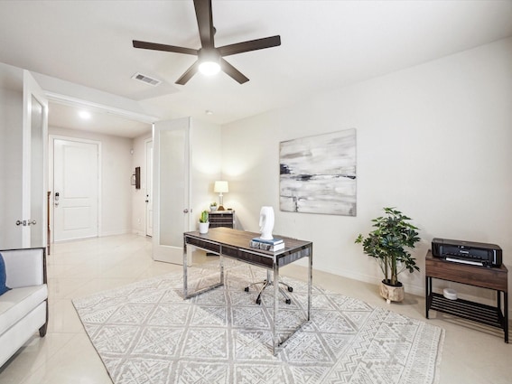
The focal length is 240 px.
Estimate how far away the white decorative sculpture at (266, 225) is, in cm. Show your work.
Opposite edges: (266, 206), (266, 239)
True size ≈ 29.0 cm
Size in the image = 239 − 206 = 33 px
Depth = focal length × true size ÷ size in the image = 240 × 29.0 ÷ 33 = 210.9 cm
